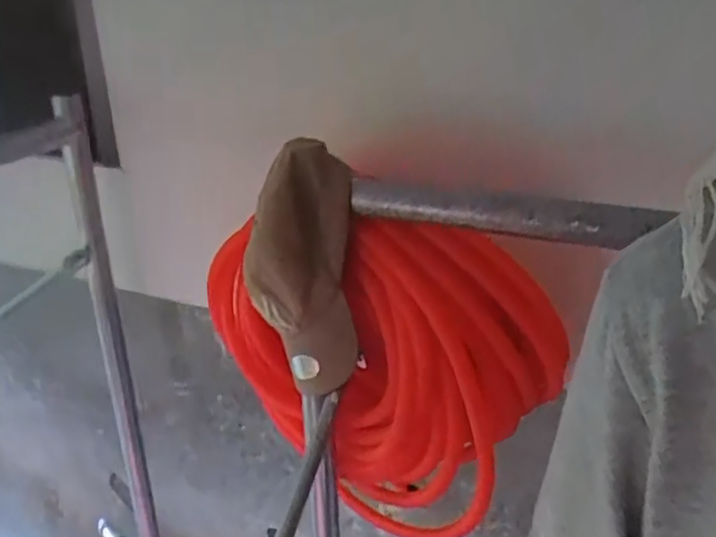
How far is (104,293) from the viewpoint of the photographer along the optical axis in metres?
1.085

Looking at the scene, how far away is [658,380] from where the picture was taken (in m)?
0.242

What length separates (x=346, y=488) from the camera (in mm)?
1048

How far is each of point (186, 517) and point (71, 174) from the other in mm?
1453

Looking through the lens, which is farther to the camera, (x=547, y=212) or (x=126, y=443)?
(x=126, y=443)

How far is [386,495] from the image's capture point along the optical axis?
0.962 meters

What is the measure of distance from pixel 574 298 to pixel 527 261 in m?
0.091

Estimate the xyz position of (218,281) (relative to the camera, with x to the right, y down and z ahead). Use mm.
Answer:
(-211, 20, 1011)

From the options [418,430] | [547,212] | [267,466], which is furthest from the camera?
[267,466]

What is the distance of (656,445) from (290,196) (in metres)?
0.545

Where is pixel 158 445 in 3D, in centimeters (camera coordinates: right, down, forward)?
(-59.4, 52.6, 198.3)

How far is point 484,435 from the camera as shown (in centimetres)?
85.6

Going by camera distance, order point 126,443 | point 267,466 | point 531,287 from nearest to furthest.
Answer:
point 531,287 < point 126,443 < point 267,466

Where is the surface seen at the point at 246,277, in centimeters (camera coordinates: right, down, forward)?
(-13.0, 1.1, 77.9)

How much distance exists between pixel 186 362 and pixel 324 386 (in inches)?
44.40

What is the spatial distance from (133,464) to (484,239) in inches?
35.81

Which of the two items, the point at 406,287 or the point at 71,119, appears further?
the point at 71,119

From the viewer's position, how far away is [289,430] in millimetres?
1029

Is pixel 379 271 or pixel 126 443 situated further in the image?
pixel 126 443

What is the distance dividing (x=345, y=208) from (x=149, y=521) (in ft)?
3.139

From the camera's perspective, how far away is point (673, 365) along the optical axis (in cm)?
23.7

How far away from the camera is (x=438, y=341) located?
784 millimetres

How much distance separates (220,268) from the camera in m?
1.005
